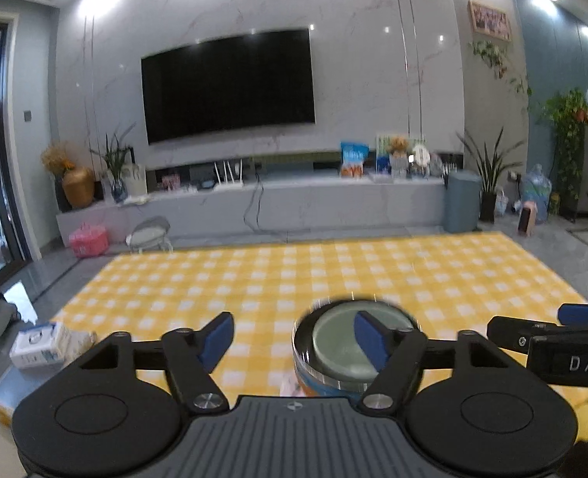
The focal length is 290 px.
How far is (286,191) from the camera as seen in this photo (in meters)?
1.836

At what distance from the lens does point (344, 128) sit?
1918 mm

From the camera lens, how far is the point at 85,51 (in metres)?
1.593

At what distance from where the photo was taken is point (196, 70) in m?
1.666

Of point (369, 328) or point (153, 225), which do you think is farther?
point (153, 225)

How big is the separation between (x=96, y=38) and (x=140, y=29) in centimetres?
47.4

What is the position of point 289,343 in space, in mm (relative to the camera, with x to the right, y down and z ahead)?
(-6, 155, 412)

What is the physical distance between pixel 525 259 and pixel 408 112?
64.33 inches

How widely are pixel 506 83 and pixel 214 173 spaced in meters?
2.516

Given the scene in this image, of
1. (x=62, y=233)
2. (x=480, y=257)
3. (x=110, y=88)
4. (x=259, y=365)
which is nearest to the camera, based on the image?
(x=259, y=365)

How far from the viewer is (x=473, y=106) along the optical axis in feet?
5.887

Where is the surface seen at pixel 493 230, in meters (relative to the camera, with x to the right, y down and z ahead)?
(1.437, -0.070, 1.736)

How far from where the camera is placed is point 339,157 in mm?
2011

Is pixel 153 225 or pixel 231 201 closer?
pixel 153 225

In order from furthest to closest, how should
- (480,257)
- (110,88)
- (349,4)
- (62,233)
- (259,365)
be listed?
(62,233) → (110,88) → (349,4) → (480,257) → (259,365)

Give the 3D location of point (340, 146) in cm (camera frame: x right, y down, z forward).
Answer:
(32.8, -65.9, 197.3)

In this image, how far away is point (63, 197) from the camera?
6.251 ft

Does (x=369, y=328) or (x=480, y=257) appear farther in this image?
(x=480, y=257)

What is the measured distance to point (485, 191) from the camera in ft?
6.068

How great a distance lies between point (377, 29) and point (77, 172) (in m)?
2.555

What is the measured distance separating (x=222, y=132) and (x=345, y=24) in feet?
3.889

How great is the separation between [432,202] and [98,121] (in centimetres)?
265.9

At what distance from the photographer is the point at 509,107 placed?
175.6 centimetres
